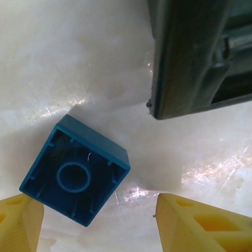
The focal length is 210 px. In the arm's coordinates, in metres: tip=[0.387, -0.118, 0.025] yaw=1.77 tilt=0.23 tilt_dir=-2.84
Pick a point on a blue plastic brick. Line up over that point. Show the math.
Blue plastic brick: pixel (74, 177)
Spot straight below the gripper: (99, 203)
Offset right in the image ≈ -0.011 m
Offset up in the image ≈ 0.015 m
Image right, in the arm's axes = (cos(yaw), sin(yaw)) = (cos(1.77), sin(1.77)) = (-0.198, 0.980)
Image up, in the arm's axes = (-sin(yaw), cos(yaw)) = (-0.980, -0.198)
Move = offset right × image right + offset up × image up = -0.011 × (-0.198, 0.980) + 0.015 × (-0.980, -0.198) = (-0.013, -0.014) m
New position = tip + move = (0.387, -0.118) + (-0.013, -0.014) = (0.374, -0.132) m
Distance to move = √((-0.013)² + (-0.014)²) = 0.019 m
Already lined up (within 0.02 m)? 0.019 < 0.02, so yes
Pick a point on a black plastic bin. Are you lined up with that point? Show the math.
Black plastic bin: pixel (185, 58)
Spot straight below the gripper: (99, 203)
Offset right in the image ≈ 0.017 m
Offset up in the image ≈ 0.059 m
Image right, in the arm's axes = (cos(yaw), sin(yaw)) = (cos(1.77), sin(1.77)) = (-0.198, 0.980)
Image up, in the arm's axes = (-sin(yaw), cos(yaw)) = (-0.980, -0.198)
Move = offset right × image right + offset up × image up = 0.017 × (-0.198, 0.980) + 0.059 × (-0.980, -0.198) = (-0.061, 0.005) m
New position = tip + move = (0.387, -0.118) + (-0.061, 0.005) = (0.326, -0.113) m
Distance to move = √((-0.061)² + 0.005²) = 0.061 m
Lined up (within 0.02 m)? 0.061 ≥ 0.02, so no
